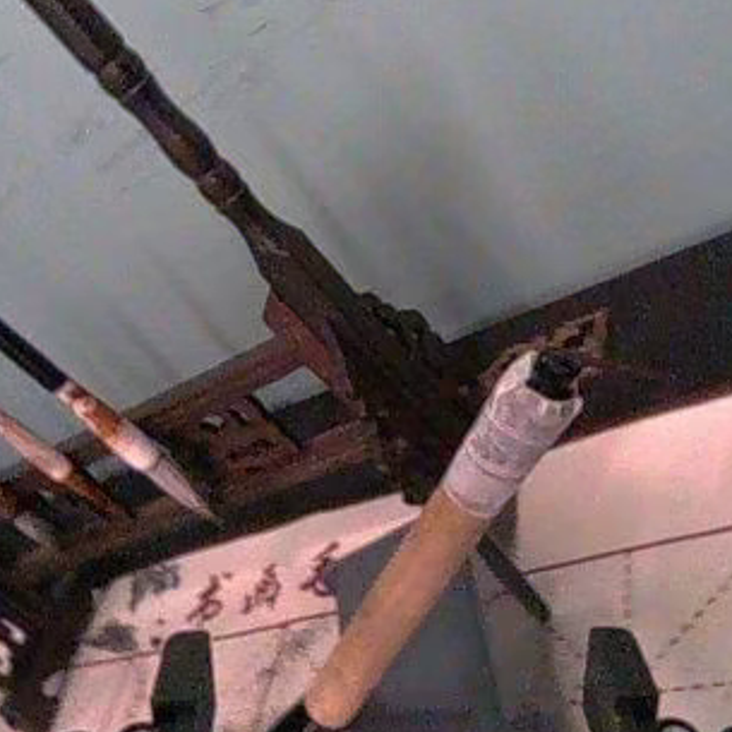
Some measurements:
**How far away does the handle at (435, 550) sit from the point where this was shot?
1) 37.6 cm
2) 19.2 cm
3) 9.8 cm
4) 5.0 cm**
2) 19.2 cm

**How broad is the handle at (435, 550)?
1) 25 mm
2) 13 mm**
2) 13 mm

